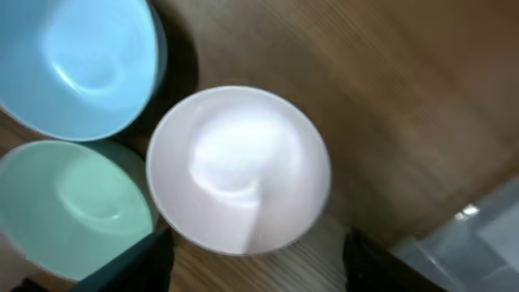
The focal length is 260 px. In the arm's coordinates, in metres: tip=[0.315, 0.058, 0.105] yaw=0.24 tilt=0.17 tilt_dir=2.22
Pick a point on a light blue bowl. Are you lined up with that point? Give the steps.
Light blue bowl: at (83, 52)
Spot straight below the gripper: (269, 148)
Offset right in the picture ~ -0.141 m
Offset up in the picture ~ 0.068 m
Picture right, in the arm's axes = (cos(yaw), sin(yaw)) = (cos(0.24), sin(0.24)) = (0.971, 0.238)
Picture up, in the arm's axes = (-sin(yaw), cos(yaw)) = (-0.238, 0.971)
Move = offset right * picture right + offset up * picture up = -0.141 * (0.971, 0.238) + 0.068 * (-0.238, 0.971) = (-0.153, 0.032) m
Goal = tip + move = (0.315, 0.058) + (-0.153, 0.032) = (0.162, 0.090) m
Length of the move = sqrt((-0.153)**2 + 0.032**2) = 0.156 m
Lined up (within 0.02 m)? 0.156 >= 0.02, so no
